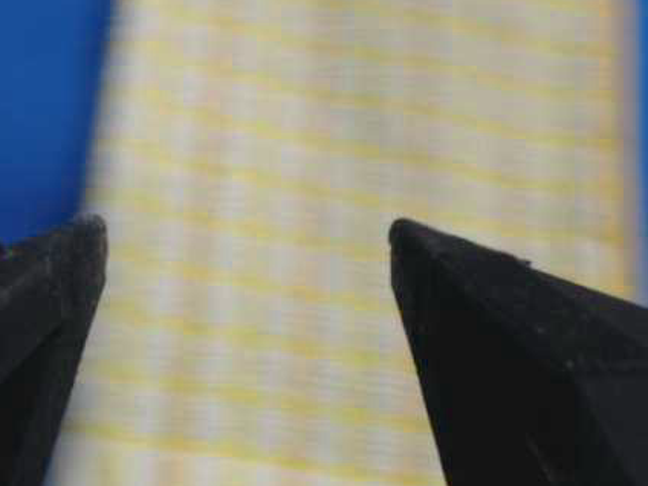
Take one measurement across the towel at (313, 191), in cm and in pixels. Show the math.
Physical size ≈ 14.4 cm
Endpoints: (92, 191), (635, 191)
Apparent size = 635 - 92 = 543 px
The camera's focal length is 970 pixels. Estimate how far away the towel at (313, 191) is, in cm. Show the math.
Distance from the camera = focal length · physical size / apparent size = 970 · 14.4 / 543 = 25.7 cm
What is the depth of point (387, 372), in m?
0.234
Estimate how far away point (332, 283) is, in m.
0.237
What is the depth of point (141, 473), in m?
0.217
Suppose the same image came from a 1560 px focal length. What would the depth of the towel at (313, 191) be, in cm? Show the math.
Distance from the camera = focal length · physical size / apparent size = 1560 · 14.4 / 543 = 41.4 cm
